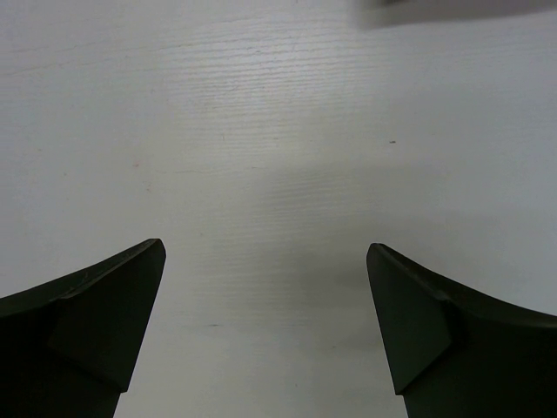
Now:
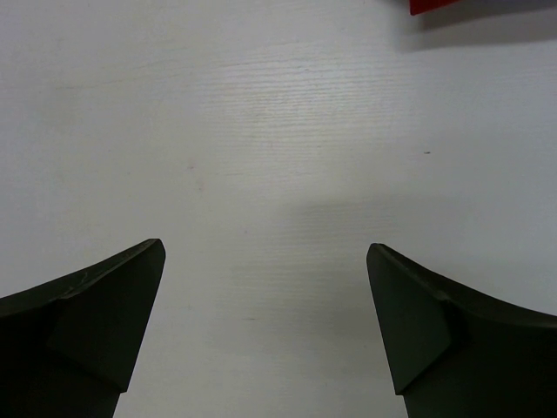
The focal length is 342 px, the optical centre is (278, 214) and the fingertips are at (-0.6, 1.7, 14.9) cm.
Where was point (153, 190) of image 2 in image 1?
[95, 191]
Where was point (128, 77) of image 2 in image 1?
[53, 63]
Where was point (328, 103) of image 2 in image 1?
[284, 89]
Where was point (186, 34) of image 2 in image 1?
[117, 10]
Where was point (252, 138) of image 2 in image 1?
[202, 131]
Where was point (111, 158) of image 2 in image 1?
[43, 156]
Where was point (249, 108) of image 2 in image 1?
[196, 97]
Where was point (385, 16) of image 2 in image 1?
out of view
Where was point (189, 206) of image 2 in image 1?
[137, 208]
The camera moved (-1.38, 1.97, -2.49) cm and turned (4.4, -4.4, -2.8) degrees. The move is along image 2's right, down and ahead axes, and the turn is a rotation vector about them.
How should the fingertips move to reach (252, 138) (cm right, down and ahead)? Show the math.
Same point in image 1: (202, 131)
Lens distortion: small
Corrected for the turn = (202, 131) rotated by (-4.4, 4.4, 2.8) degrees = (233, 156)
Shift in x = 233 − 252 = -19 px
Pixels from centre = 233 − 278 = -45 px
Depth = (focal length × move right − pixels from centre × move ahead) ÷ shift = (342 × (-1.38) − (-45) × (-2.49)) ÷ (-19) = (-471.96 − 112.05) ÷ (-19) = -584.01 ÷ (-19) = 30.7 cm
Right of the camera = (x − centre x) × depth ÷ focal length = (252 − 278) × 30.7 ÷ 342 = -2.3 cm
Down from the camera = (y − centre y) × depth ÷ focal length = (138 − 214) × 30.7 ÷ 342 = -6.8 cm
Offset = (right, down, depth) − fingertips = (-2.3, -6.8, 30.7) − (-0.6, 1.7, 14.9) = (-1.7, -8.5, 15.8) cm
If I closed now, would that point be between the fingertips? no
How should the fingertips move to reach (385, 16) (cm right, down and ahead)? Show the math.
Same point in image 1: out of view, so can't triangulate
Depth ≈ 27.2 cm
Right of the camera ≈ 8.6 cm
Down from the camera ≈ -16.0 cm
Offset = (right, down, depth) − fingertips = (8.6, -16.0, 27.2) − (-0.6, 1.7, 14.9) = (9.2, -17.7, 12.3) cm
If I closed now, would that point be between the fingertips? no
